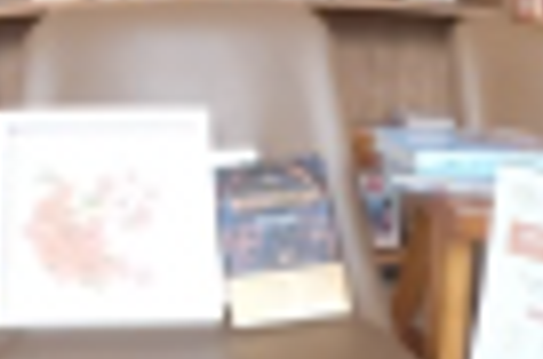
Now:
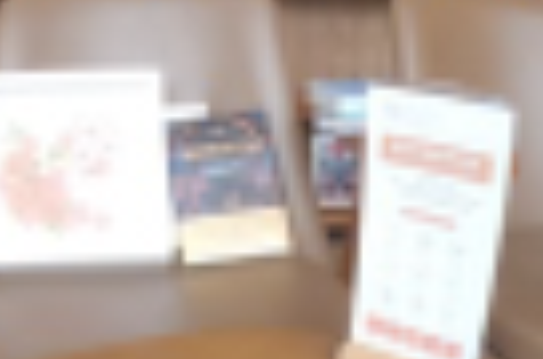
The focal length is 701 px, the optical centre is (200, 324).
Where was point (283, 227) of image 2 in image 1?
[340, 285]
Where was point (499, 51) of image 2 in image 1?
out of view
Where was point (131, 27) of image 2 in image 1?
[174, 61]
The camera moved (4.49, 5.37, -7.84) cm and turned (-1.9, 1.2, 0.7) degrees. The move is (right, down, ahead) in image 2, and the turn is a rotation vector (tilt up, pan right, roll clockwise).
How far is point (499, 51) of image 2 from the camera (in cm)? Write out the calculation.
Match in image 1: out of view, so can't triangulate
Estimated depth ≈ 103.4 cm
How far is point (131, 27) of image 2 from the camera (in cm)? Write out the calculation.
Match in image 1: (174, 61)
Lens distortion: too large to triangulate
Estimated depth ≈ 99.4 cm
